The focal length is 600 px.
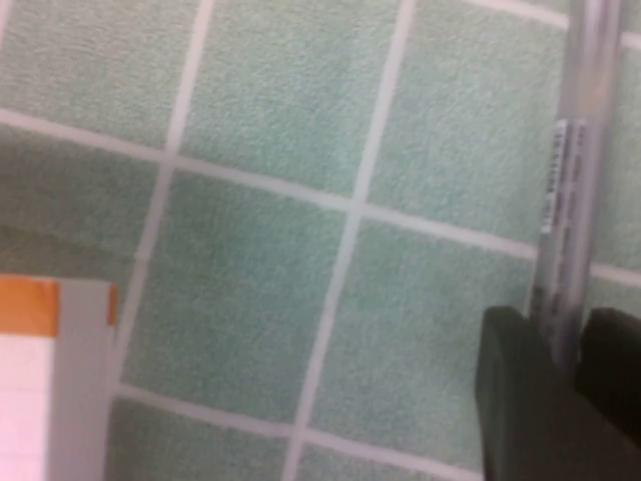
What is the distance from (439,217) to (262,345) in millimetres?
45

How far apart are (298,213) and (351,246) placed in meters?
0.01

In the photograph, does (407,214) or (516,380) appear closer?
(516,380)

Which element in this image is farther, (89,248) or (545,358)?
(89,248)

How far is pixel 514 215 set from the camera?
12.6 centimetres

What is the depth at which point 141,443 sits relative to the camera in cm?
12.5

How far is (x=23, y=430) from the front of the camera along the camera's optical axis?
8.8 centimetres

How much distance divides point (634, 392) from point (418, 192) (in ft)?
0.17

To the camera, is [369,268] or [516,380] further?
[369,268]

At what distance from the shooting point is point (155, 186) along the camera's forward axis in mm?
125

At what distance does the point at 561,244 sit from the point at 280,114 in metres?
0.06

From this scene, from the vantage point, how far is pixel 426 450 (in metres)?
0.13

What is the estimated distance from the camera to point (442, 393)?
0.414ft

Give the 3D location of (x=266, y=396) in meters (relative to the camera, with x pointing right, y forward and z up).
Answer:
(-0.010, 0.126, -0.031)

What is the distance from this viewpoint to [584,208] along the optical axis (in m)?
0.12

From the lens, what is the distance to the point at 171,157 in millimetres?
125

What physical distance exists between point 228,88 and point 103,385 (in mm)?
63

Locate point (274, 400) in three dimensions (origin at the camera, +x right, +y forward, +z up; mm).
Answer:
(-8, 126, -32)

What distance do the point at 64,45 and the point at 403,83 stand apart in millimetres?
70

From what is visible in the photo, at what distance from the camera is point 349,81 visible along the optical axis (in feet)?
0.41

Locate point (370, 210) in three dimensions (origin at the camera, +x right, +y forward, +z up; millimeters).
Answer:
(12, 126, 7)
